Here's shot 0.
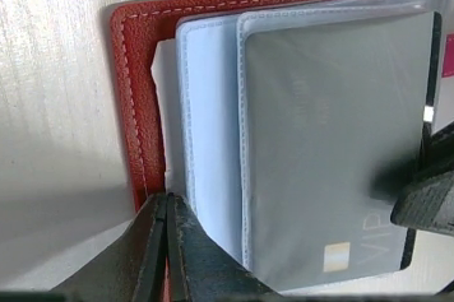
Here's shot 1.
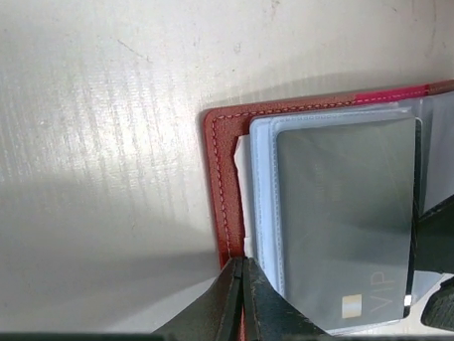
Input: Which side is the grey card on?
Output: Right.
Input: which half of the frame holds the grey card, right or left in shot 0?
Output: Right.
